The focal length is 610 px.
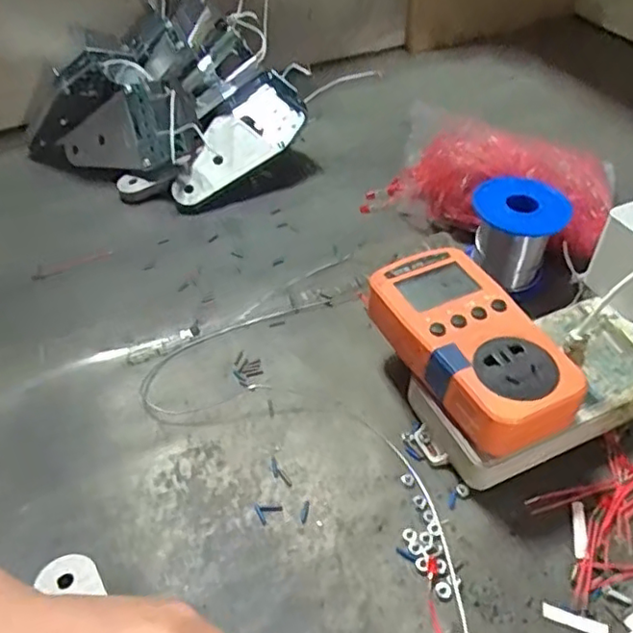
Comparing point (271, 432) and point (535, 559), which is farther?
point (271, 432)

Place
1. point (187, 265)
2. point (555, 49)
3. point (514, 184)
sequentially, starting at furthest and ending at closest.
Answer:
point (555, 49)
point (187, 265)
point (514, 184)

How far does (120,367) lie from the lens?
1.306 feet

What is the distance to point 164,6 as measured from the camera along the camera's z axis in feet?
1.846

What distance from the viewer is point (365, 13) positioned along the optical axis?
2.396ft

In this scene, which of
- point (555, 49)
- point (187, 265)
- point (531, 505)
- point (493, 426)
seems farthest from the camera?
point (555, 49)

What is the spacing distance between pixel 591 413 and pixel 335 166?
33.5cm

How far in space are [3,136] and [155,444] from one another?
41.4 cm

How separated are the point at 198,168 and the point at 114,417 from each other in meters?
0.244

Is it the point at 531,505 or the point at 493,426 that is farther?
the point at 531,505

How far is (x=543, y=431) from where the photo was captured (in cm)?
30.8

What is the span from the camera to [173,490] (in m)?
0.338

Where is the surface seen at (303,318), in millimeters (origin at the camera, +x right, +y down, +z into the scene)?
(-9, 2, 434)

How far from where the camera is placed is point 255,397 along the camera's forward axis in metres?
0.382

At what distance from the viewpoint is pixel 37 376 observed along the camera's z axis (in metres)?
0.392

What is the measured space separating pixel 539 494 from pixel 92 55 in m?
0.480

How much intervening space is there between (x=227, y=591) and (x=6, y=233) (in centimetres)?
42.5

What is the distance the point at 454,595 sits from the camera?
29.7cm

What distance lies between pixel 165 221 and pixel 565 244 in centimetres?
31.9

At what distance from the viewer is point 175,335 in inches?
16.46

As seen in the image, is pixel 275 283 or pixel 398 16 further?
pixel 398 16

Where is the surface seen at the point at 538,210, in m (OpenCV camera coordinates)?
(0.151, -0.072, 0.417)

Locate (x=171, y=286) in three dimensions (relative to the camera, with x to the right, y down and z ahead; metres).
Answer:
(-0.110, -0.023, 0.468)
